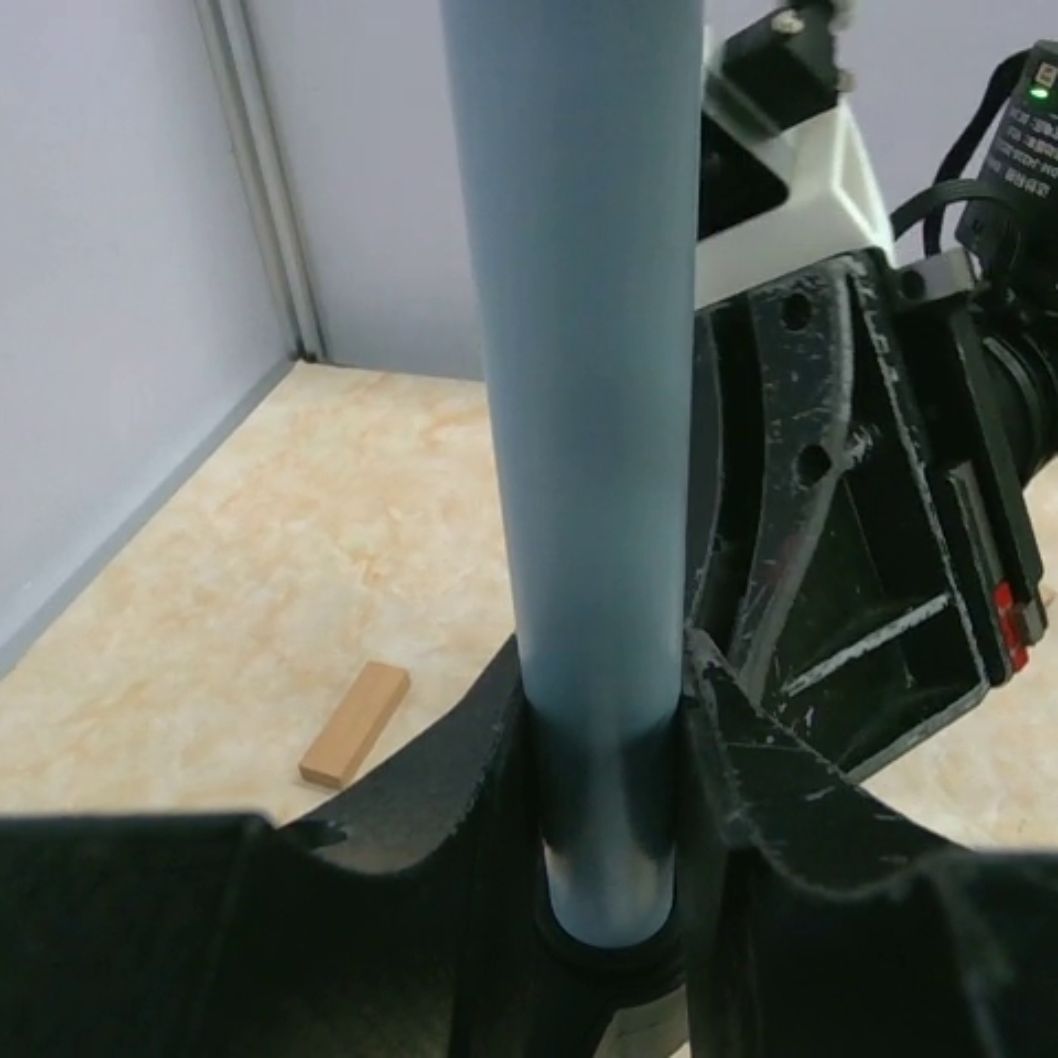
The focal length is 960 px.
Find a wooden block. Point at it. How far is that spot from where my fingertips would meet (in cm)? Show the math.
Where the fingertips would meet: pixel (610, 653), depth ≈ 14.9 cm
Wooden block: pixel (358, 721), depth ≈ 50.2 cm
Forward = object depth − fingertip depth = 50.2 − 14.9 = 35.3 cm
Right of the fingertips ≈ -13.3 cm
Down from the fingertips ≈ 8.2 cm
Distance = √(forward² + right² + down²) = √(35.3² + (-13.3)² + 8.2²) = 38.6 cm
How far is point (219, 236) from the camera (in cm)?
74.8
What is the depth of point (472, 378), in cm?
86.4
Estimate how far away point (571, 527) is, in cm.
8.5
